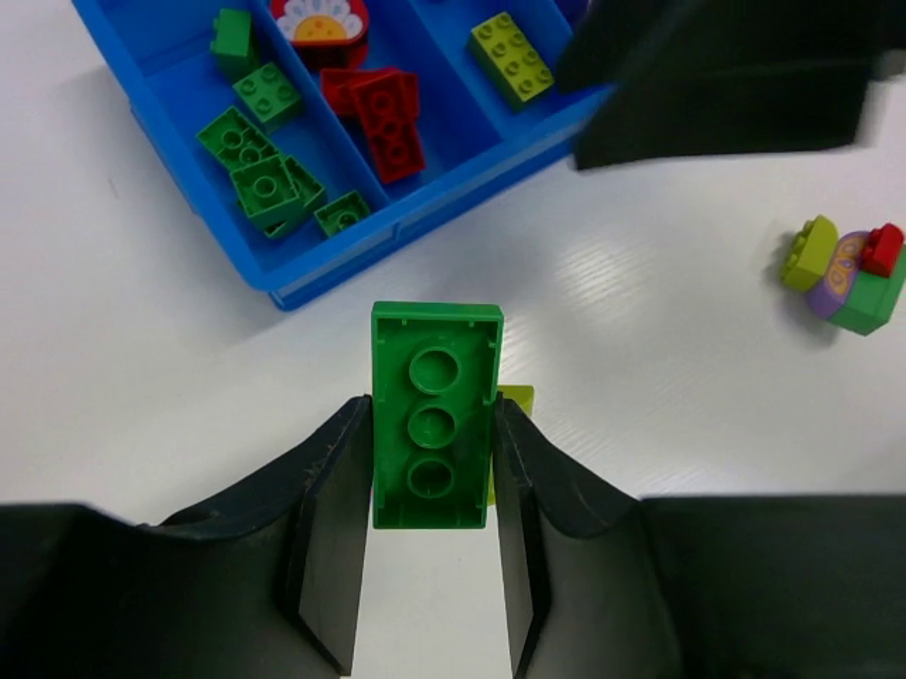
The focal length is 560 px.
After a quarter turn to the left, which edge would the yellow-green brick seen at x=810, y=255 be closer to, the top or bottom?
Top
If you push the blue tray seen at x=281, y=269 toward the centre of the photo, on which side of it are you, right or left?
Left
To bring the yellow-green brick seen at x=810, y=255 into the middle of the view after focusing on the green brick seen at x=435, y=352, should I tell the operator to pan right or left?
Right
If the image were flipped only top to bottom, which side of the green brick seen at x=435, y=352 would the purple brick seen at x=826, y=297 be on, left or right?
Right
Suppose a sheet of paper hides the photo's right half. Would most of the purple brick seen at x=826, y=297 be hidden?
Yes
